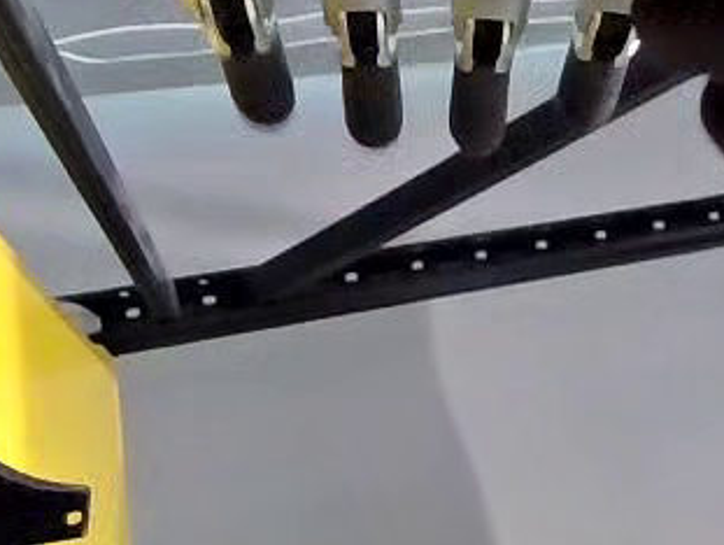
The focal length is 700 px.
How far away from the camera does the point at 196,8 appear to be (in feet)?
0.497

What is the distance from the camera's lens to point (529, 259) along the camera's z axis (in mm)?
598

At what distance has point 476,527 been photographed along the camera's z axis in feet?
2.395

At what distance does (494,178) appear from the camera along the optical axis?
0.444 metres

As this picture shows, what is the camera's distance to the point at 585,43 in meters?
0.174

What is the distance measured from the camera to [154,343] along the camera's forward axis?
0.568 m

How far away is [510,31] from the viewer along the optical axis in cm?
15.2

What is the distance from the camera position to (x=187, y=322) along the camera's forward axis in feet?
1.847

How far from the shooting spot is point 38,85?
1.231ft
